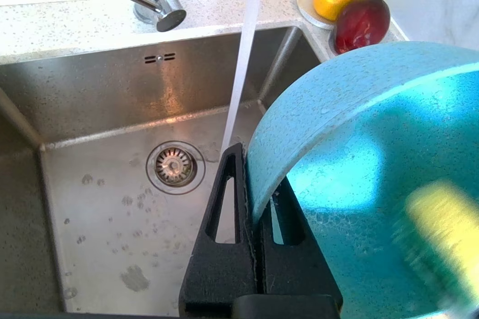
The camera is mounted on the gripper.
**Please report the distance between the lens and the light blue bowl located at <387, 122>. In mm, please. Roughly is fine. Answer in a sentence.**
Seen from the camera, the light blue bowl located at <387, 122> lies at a depth of 141 millimetres.

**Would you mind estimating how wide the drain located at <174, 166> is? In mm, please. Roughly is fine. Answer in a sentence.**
The true width of the drain located at <174, 166> is 122 millimetres.

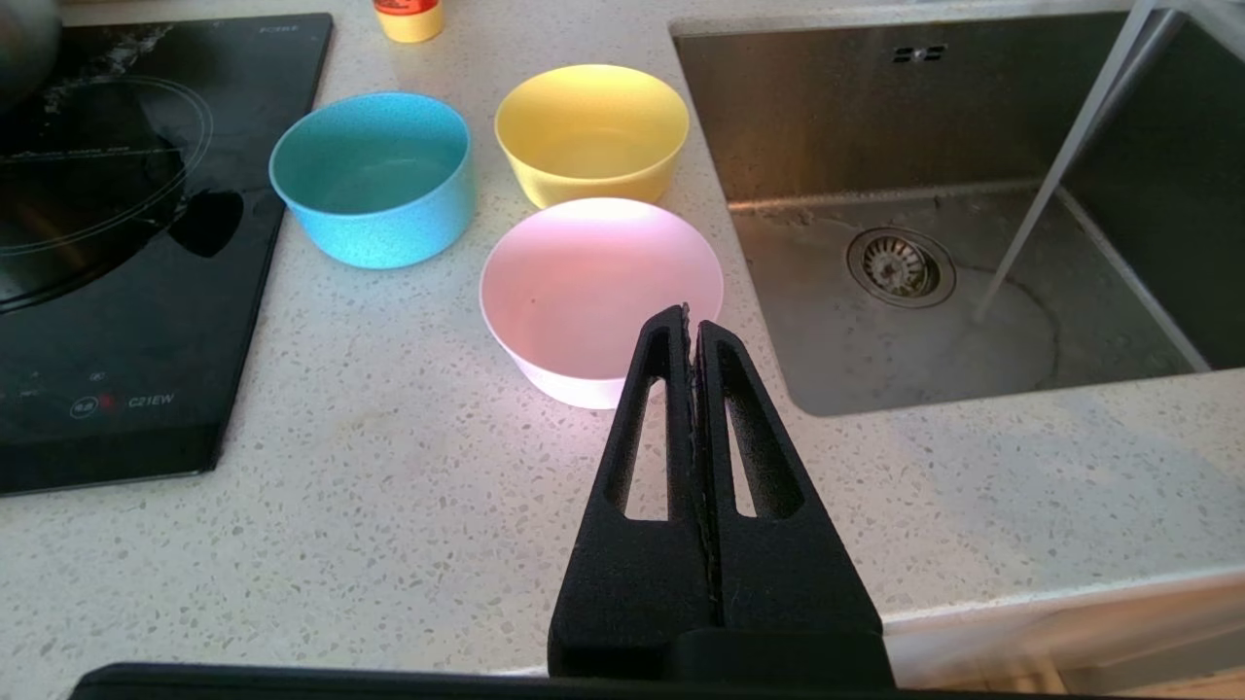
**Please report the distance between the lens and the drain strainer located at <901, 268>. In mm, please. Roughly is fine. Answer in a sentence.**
Seen from the camera, the drain strainer located at <901, 268> lies at a depth of 711 millimetres.

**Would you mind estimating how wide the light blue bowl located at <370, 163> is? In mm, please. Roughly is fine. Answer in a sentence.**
The true width of the light blue bowl located at <370, 163> is 111 millimetres.

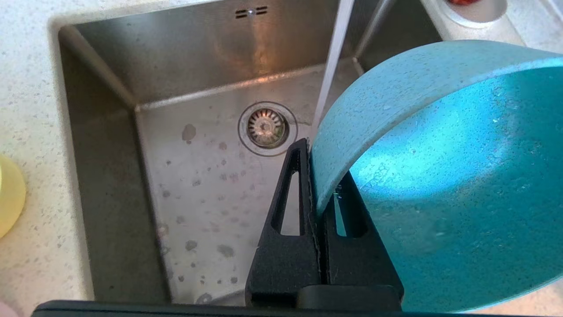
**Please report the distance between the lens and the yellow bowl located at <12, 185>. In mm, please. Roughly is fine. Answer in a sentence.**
Seen from the camera, the yellow bowl located at <12, 185> lies at a depth of 253 millimetres.

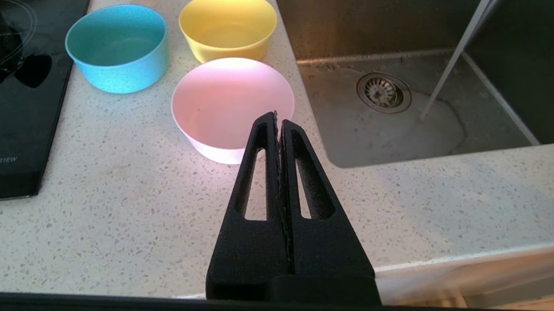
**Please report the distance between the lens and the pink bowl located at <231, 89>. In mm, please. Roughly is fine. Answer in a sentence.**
Seen from the camera, the pink bowl located at <231, 89> lies at a depth of 369 millimetres.

